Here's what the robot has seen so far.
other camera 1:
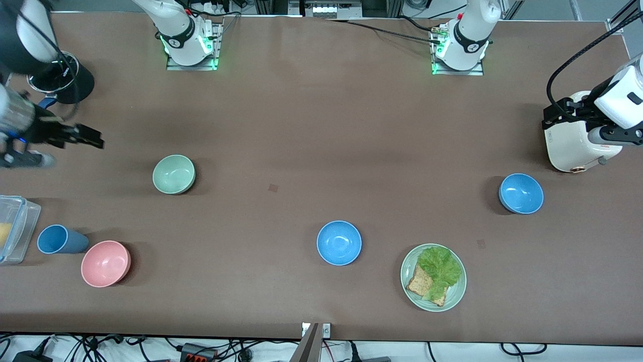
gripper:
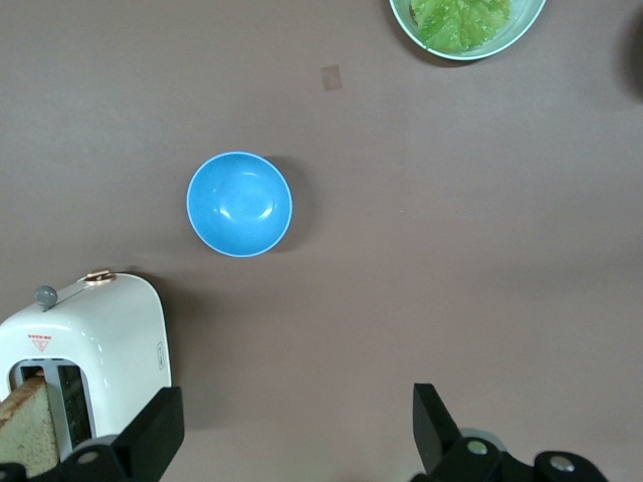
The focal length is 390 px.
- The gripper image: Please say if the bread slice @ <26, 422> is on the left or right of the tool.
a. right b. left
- b
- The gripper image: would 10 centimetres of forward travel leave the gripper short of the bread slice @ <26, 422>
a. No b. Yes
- b
